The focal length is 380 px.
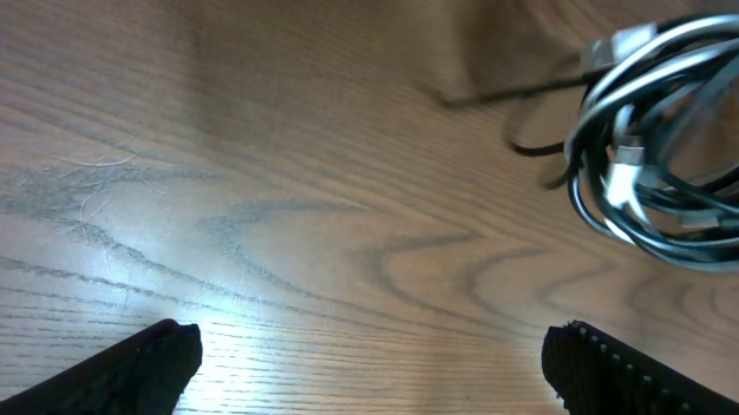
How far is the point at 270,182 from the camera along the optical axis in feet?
0.84

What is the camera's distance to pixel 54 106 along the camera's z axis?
0.21 m

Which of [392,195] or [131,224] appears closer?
[131,224]

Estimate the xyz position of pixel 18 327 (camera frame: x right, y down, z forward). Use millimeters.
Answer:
(-201, 69, 220)

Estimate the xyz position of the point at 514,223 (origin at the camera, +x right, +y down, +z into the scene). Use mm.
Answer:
(131, 14, 344)

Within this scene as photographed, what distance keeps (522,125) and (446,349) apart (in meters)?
0.21

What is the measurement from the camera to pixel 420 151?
0.965 feet

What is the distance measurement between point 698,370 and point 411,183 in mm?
547

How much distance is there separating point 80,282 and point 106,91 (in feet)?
0.37

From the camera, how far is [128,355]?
0.249 feet

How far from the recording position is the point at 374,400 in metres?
0.33

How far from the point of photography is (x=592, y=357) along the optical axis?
0.08m

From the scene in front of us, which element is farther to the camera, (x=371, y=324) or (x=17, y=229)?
(x=371, y=324)

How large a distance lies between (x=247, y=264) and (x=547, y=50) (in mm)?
295

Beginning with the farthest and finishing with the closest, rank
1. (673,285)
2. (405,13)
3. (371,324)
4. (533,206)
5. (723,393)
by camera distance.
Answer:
(723,393), (673,285), (533,206), (371,324), (405,13)

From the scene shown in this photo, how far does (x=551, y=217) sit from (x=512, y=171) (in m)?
0.07

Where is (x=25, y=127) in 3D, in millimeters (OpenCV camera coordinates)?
(-182, -42, 203)

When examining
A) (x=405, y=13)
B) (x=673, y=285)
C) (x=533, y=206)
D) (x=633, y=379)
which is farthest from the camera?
(x=673, y=285)

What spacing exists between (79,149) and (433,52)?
0.768ft

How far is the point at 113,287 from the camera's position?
23.5cm

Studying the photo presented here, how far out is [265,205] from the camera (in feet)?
0.85

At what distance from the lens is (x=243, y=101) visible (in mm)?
240
